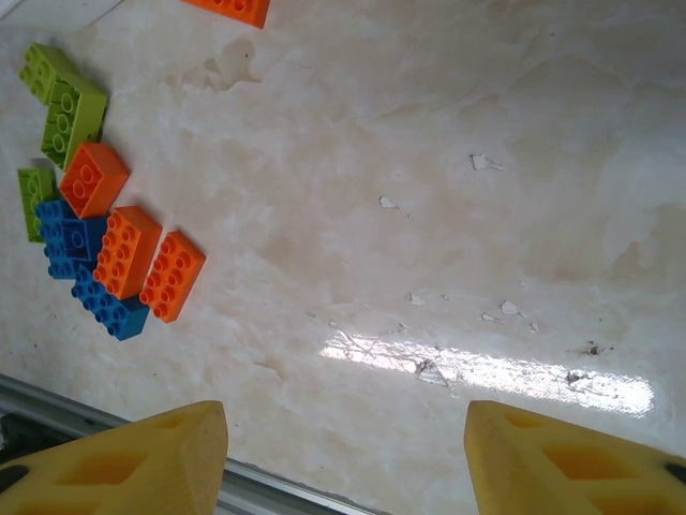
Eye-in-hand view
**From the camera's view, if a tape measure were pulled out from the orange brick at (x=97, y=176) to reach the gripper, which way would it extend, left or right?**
Right.

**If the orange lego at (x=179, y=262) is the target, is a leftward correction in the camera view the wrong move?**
No.

